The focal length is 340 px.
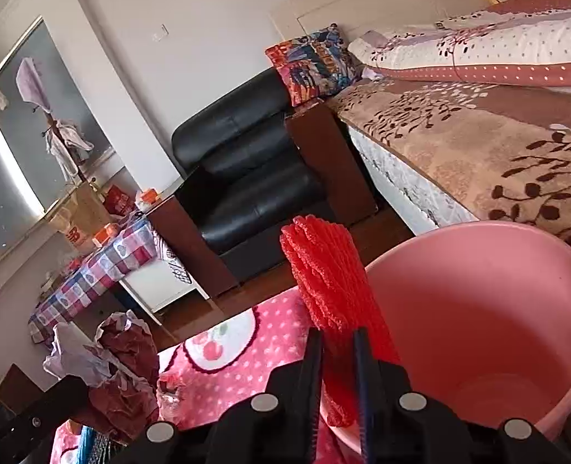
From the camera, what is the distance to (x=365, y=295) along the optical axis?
0.128 m

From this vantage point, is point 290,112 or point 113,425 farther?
point 290,112

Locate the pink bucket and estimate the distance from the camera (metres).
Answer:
[497,320], 0.303 metres

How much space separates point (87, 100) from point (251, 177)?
4.115 feet

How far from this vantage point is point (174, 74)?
1832 millimetres

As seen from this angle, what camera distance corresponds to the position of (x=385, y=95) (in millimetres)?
1013

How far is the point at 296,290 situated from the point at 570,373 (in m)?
0.310

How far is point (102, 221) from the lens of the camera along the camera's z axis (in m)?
1.898

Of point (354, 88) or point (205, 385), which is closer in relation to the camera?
point (205, 385)

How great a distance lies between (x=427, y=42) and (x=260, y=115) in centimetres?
105.6

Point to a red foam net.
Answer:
[337,287]

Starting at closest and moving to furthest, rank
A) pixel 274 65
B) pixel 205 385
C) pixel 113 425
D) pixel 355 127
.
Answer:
pixel 113 425 < pixel 205 385 < pixel 355 127 < pixel 274 65

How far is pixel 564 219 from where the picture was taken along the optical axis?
9.29 inches

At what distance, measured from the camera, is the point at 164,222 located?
4.732 ft

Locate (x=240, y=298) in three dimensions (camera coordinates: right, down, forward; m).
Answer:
(-0.209, 0.297, 1.529)

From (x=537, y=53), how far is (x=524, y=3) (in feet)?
4.321

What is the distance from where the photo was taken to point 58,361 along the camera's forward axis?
0.157m

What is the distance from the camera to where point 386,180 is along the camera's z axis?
105.1 centimetres

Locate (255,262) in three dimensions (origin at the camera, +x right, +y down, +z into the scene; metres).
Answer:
(-0.136, 0.136, 1.519)
